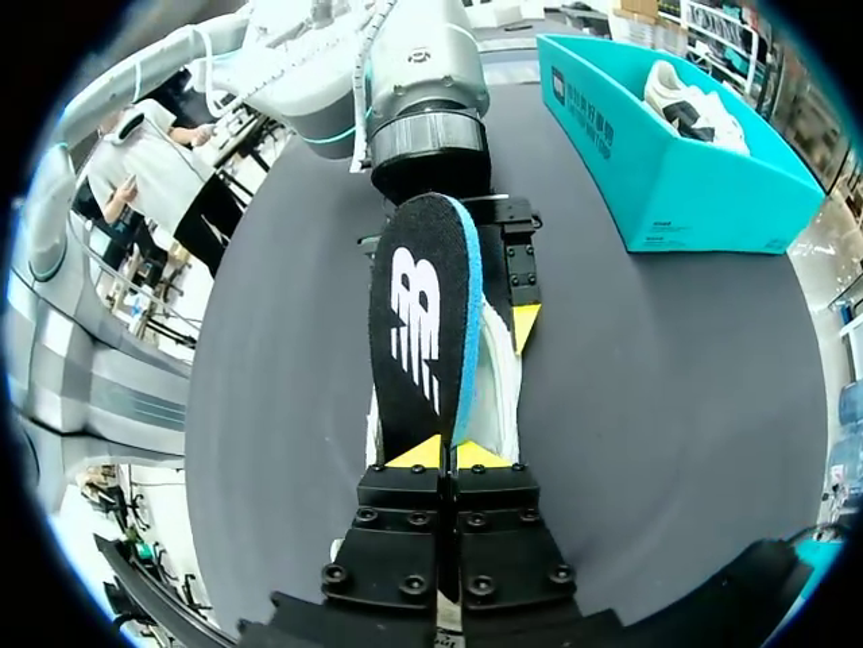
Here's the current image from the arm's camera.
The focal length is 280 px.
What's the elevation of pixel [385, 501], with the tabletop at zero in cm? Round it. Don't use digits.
Fifteen centimetres.
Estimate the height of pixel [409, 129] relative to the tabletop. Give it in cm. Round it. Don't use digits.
Sixteen centimetres.
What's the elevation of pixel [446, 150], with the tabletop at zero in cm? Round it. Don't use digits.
Fifteen centimetres.
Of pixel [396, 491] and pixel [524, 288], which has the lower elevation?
Pixel [524, 288].
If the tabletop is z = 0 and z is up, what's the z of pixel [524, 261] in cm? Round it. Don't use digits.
Six centimetres.
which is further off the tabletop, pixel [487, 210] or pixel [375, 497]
Pixel [375, 497].
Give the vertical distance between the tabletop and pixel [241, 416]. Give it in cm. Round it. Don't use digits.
Zero centimetres.
